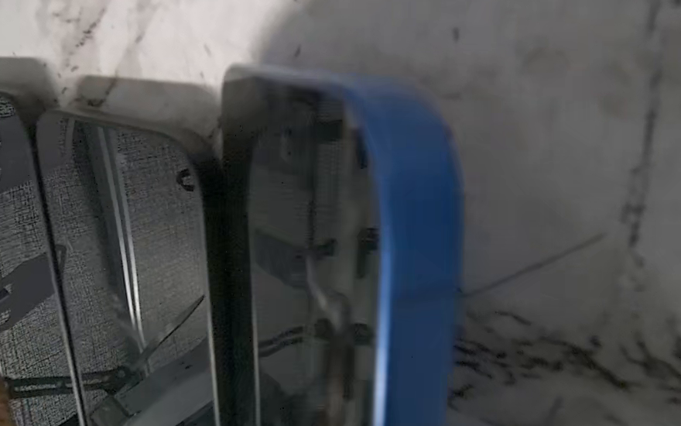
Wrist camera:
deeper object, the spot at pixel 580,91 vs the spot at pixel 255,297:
The spot at pixel 255,297
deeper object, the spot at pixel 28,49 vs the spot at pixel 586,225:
The spot at pixel 28,49
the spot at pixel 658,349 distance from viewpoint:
7.1 centimetres
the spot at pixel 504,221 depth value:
8.0 centimetres
